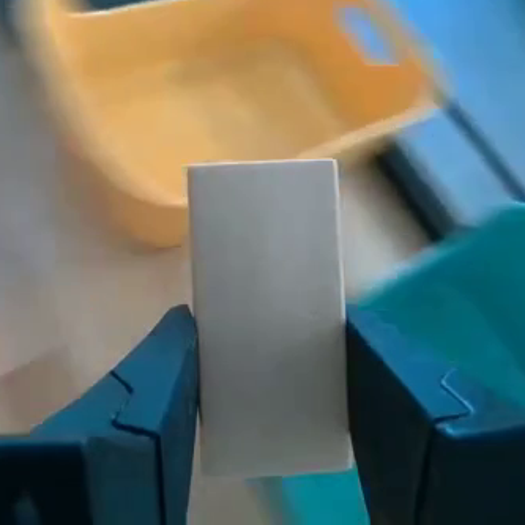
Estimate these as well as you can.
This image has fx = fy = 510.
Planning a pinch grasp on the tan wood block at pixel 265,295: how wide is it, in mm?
The tan wood block at pixel 265,295: about 28 millimeters.
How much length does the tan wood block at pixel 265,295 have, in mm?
59 millimeters or so.
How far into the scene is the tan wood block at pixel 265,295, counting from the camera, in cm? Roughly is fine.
It's 10 centimeters away.
